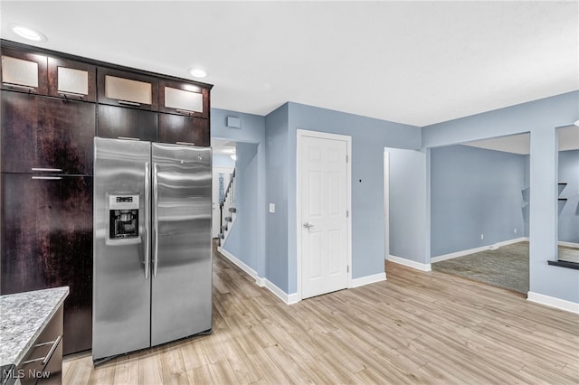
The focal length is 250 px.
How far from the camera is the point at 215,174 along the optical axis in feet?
25.0

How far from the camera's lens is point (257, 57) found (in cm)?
228

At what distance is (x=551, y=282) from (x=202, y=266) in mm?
4274

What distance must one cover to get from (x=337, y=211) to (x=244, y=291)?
71.9 inches

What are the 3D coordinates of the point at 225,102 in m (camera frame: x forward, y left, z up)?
(3.40, 0.86, 1.21)

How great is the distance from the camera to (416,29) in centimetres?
189

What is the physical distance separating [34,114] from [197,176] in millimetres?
1362

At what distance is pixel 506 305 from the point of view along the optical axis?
3.26 metres

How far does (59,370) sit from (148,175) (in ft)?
4.72

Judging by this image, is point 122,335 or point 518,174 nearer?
point 122,335

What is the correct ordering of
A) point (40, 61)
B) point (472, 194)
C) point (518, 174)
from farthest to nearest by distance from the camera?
point (518, 174), point (472, 194), point (40, 61)

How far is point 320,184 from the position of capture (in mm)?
3609

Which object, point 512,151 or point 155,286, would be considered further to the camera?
point 512,151

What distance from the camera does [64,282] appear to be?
216 cm

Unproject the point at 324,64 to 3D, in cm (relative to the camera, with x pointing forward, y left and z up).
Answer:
(241, -33, 122)

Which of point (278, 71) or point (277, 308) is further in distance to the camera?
point (277, 308)

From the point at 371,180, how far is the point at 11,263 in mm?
4180

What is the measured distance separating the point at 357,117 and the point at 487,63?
175cm

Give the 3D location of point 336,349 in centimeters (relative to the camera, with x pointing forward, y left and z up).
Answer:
(236, -44, -147)

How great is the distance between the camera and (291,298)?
3.34 m

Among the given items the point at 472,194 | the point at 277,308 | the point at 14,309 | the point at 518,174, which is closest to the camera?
the point at 14,309

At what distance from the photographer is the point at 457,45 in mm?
2111

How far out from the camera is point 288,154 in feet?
11.0
